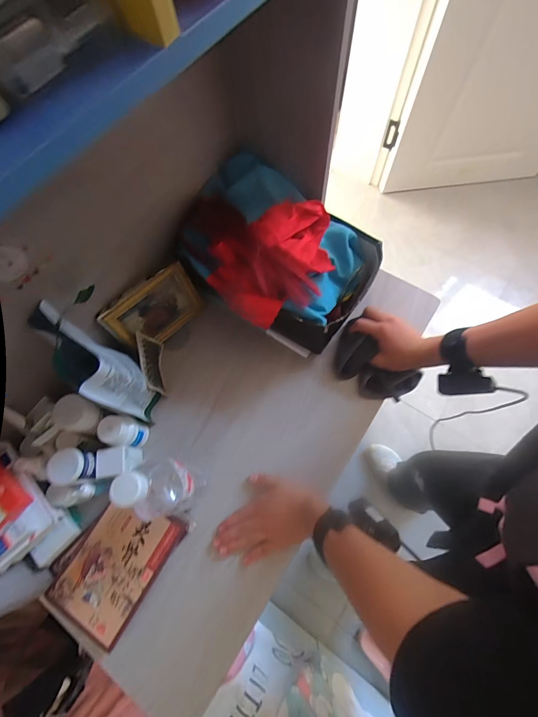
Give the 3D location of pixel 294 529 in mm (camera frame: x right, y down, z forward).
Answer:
(37, 255, 460)

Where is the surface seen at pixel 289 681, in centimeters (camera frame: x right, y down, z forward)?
(4.4, 70.1, 67.0)

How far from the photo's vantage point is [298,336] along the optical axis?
565 millimetres

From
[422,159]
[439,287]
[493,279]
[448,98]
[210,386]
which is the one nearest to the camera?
[210,386]

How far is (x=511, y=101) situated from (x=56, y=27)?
75.37 inches

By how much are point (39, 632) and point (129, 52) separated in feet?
2.719

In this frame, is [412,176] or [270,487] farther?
[412,176]

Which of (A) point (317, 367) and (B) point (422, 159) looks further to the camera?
(B) point (422, 159)

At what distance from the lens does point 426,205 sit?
5.341 ft

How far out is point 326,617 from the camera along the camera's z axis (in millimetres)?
1012

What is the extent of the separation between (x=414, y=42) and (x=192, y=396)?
1548mm

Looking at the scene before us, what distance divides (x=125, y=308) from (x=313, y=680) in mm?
931

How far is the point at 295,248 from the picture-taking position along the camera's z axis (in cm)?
49.2

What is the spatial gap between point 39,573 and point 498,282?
2082 millimetres

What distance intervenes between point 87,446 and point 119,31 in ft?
1.606

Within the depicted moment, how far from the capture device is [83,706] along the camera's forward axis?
0.605 m

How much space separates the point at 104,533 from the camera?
0.462 metres

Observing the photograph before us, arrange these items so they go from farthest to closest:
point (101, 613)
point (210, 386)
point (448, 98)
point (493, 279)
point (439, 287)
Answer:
point (439, 287)
point (493, 279)
point (448, 98)
point (210, 386)
point (101, 613)

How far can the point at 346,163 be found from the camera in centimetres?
151.5

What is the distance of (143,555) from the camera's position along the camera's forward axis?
45.0 cm

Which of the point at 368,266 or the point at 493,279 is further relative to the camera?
the point at 493,279

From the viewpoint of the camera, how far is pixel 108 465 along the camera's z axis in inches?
18.09

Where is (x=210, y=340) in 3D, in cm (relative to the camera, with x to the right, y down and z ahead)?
(-11.5, -3.5, 60.6)
